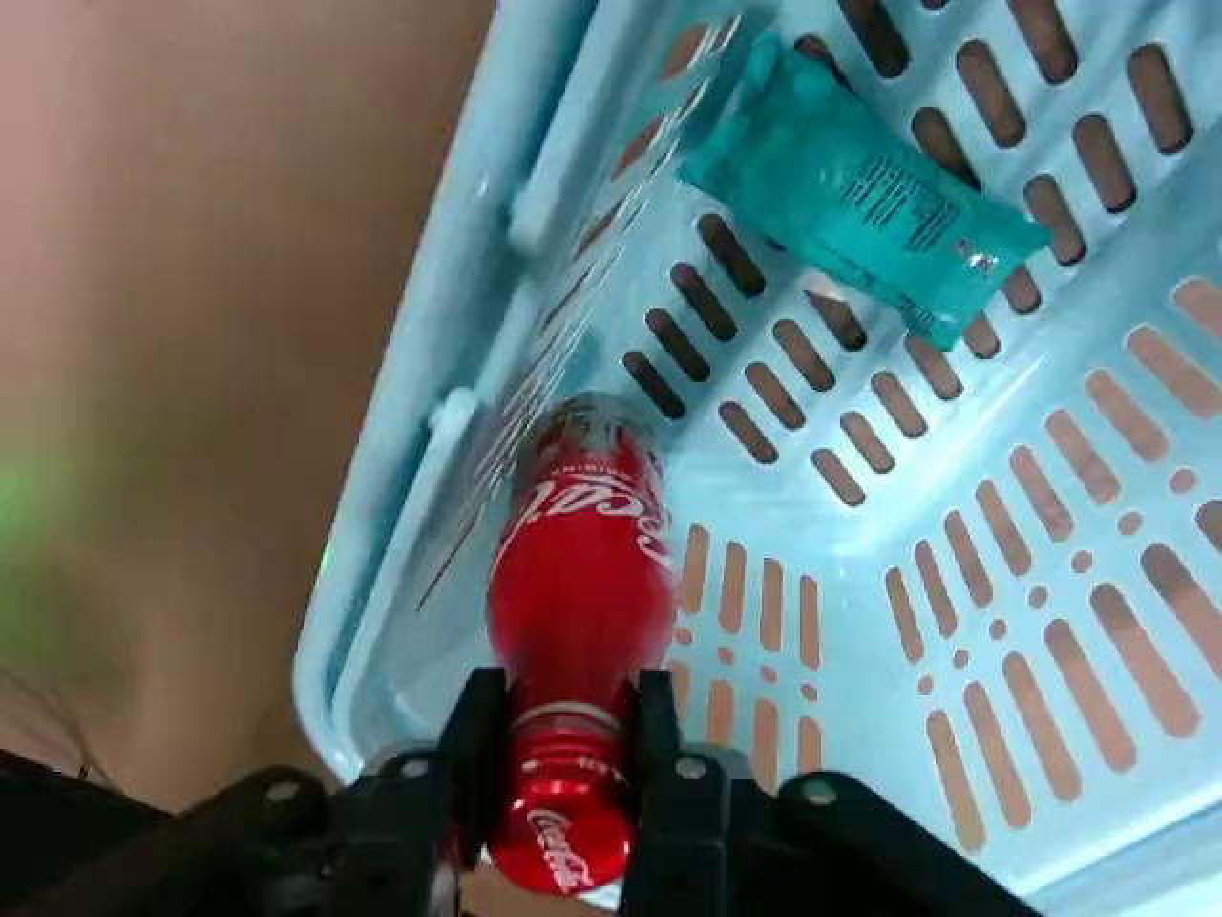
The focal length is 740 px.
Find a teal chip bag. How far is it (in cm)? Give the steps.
Location: (860, 180)
Endpoints: (734, 107), (992, 295)
Apparent size = √((992 − 734)² + (295 − 107)²) = 319 px
Actual size ≈ 11.5 cm
Depth = focal length × actual size ÷ apparent size = 740 × 11.5 ÷ 319 = 26.7 cm
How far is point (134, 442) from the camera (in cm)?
39.3
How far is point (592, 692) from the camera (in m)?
0.141
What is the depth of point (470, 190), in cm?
11.0
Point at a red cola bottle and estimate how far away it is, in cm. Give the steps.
Location: (571, 574)
Endpoints: (490, 633), (653, 664)
Apparent size = √((653 − 490)² + (664 − 633)²) = 166 px
Actual size ≈ 3.7 cm
Depth = focal length × actual size ÷ apparent size = 740 × 3.7 ÷ 166 = 16.5 cm
